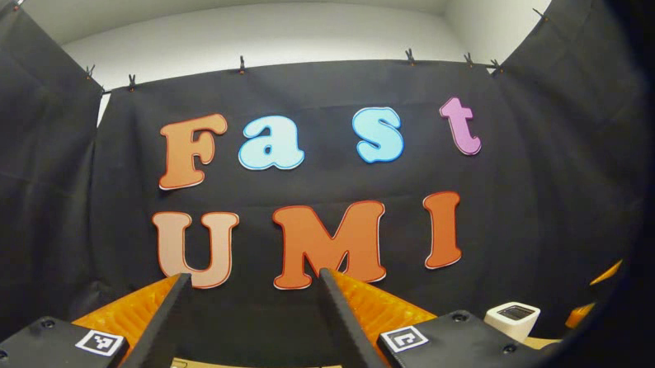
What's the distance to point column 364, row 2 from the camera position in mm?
2054 mm
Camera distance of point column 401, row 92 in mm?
975 mm
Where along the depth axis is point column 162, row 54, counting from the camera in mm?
1506 mm
